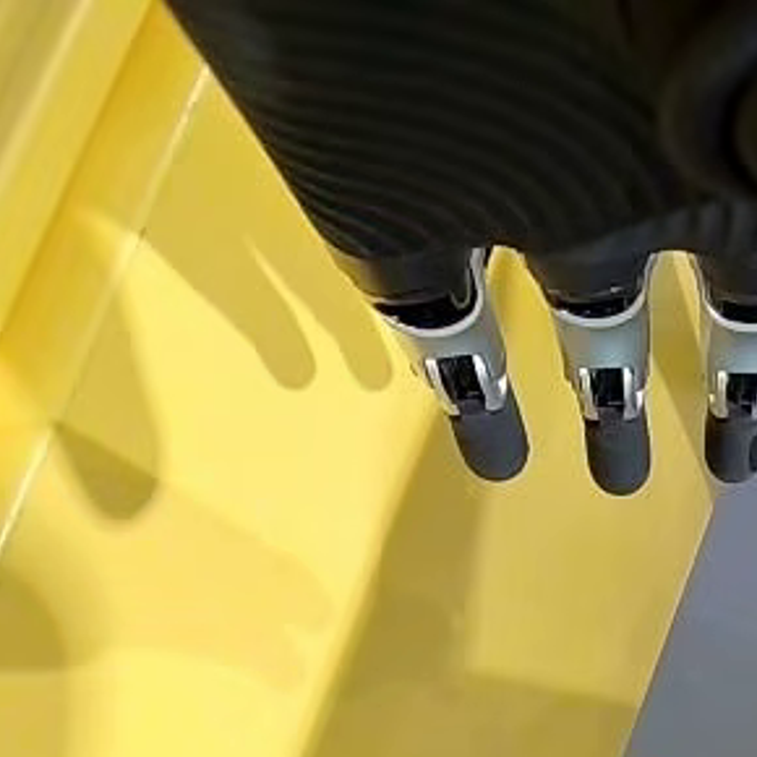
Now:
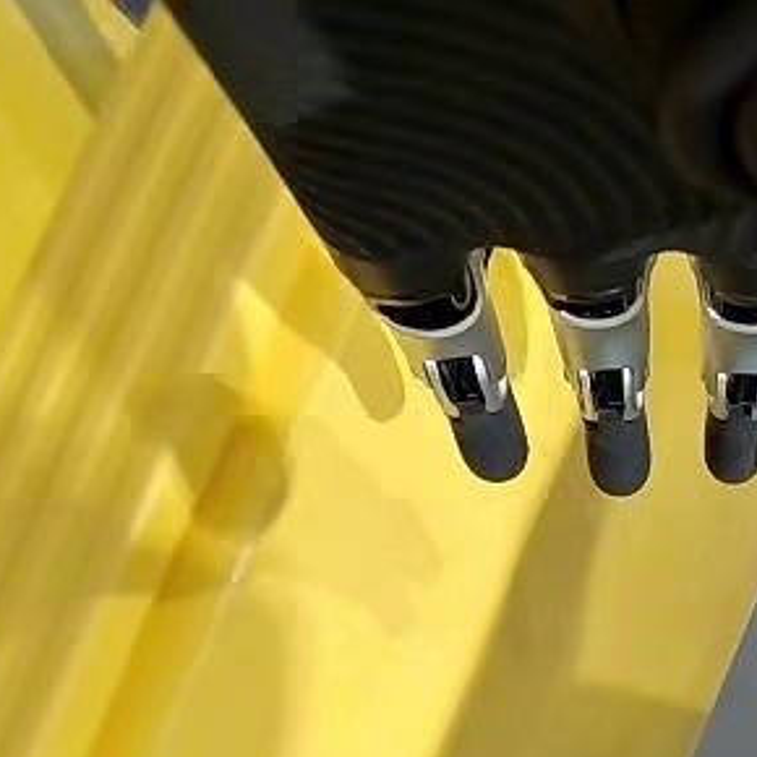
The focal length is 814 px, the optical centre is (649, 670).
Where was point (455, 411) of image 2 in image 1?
on the gripper
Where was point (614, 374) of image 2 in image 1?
on the gripper
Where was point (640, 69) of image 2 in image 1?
on the gripper
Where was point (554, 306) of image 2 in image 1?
on the gripper
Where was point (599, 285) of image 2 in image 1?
on the gripper
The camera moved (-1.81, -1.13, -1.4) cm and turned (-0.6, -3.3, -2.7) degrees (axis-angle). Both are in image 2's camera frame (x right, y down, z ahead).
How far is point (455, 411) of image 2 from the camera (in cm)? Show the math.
Match in image 1: it moves with the camera, so can't triangulate
Depth by eye ≈ 15.1 cm
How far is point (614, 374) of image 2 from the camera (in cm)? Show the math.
Match in image 1: it moves with the camera, so can't triangulate
Depth by eye ≈ 15.9 cm
